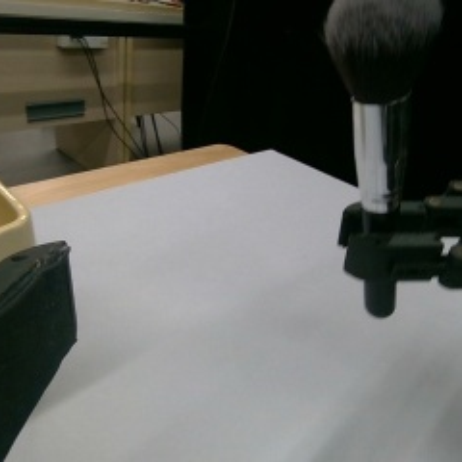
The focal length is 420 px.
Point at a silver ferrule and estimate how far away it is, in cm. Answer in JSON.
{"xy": [378, 120], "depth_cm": 15.3}
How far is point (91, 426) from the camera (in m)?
0.235
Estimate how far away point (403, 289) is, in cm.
38.7
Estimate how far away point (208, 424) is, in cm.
24.5
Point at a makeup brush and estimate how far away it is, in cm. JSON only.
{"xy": [378, 31], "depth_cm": 12.8}
